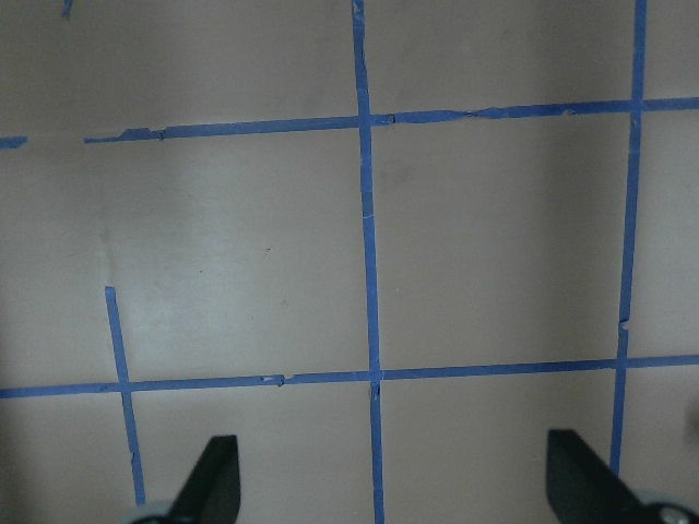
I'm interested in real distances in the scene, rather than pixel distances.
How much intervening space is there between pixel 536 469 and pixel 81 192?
1.704 feet

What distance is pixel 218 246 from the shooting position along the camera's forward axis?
47.3 cm

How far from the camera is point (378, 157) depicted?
1.495ft

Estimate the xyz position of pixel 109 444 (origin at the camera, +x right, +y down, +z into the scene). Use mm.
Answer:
(-246, 186, 516)

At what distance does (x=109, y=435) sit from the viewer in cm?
51.4

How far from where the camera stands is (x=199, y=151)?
0.455m

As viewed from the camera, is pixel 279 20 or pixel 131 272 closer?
pixel 279 20

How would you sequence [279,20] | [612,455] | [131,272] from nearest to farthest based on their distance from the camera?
[279,20]
[131,272]
[612,455]

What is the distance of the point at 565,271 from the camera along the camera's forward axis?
47.6cm

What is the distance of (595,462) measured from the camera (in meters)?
0.124

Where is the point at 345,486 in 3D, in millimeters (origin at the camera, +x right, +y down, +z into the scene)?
(-6, 232, 525)

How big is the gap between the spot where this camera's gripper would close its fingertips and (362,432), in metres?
0.370

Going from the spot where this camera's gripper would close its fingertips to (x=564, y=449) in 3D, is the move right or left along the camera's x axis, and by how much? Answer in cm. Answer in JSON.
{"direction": "right", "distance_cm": 4.4}

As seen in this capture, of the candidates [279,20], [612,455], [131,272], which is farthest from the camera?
[612,455]

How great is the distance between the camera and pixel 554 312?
0.485m

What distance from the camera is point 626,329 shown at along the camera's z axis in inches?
19.18

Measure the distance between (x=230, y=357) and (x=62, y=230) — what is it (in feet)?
0.641

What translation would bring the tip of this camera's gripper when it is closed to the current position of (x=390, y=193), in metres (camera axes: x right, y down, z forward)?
(0.023, -0.120, 0.302)

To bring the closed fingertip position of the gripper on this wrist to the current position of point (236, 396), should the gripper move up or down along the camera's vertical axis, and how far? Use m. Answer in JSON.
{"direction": "down", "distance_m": 0.076}

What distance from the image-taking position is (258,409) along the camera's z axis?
50.7 cm

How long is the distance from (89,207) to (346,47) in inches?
10.79

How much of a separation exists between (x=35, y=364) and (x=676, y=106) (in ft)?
2.115

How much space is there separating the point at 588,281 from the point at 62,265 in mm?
494

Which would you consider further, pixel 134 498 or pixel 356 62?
pixel 134 498

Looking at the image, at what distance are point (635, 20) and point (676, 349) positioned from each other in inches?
12.10

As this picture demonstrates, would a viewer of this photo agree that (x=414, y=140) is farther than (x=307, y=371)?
No

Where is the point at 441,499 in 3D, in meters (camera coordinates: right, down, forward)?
(0.093, 0.247, 0.527)
